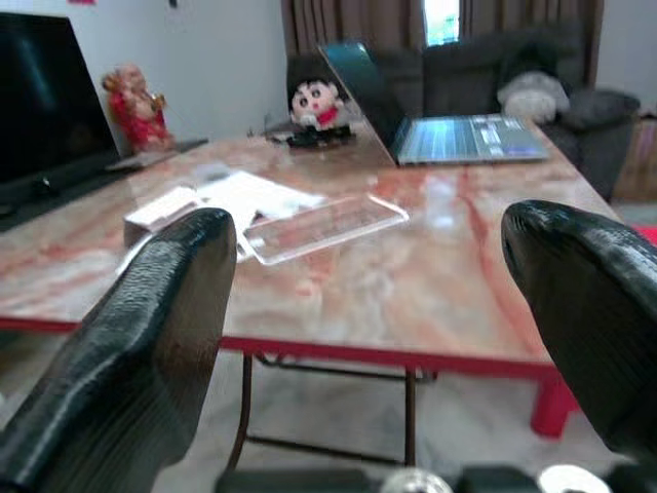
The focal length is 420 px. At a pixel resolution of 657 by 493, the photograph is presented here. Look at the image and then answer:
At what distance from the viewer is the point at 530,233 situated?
8.7 centimetres

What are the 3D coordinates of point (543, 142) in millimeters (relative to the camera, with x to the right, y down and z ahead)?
(394, -176, 745)

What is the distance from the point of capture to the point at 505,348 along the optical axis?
0.286 metres

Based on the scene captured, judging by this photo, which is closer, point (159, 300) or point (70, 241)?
point (159, 300)

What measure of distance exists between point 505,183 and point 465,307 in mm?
307

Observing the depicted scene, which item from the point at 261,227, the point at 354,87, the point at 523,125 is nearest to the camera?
the point at 261,227

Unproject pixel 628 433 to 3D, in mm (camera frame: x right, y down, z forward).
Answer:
(49, 31, 67)

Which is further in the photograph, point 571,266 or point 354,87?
point 354,87

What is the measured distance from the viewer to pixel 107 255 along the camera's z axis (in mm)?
534

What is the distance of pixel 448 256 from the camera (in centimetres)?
41.2

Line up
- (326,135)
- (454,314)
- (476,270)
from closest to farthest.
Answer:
(454,314), (476,270), (326,135)

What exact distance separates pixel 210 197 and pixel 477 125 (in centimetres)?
59.6

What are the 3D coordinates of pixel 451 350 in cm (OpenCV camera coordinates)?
(8.9, 7.7, 29.2)

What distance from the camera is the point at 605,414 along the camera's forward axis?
0.071 meters

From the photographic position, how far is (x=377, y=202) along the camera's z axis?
0.565 metres

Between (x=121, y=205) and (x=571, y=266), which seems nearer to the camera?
(x=571, y=266)

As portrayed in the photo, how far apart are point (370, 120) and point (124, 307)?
2.201ft

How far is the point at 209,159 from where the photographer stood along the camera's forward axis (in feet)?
3.292

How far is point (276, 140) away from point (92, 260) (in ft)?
2.094

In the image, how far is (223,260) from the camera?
90 mm

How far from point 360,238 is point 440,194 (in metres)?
0.160

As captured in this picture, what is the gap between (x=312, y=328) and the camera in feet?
1.098

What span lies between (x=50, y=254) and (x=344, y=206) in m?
0.406
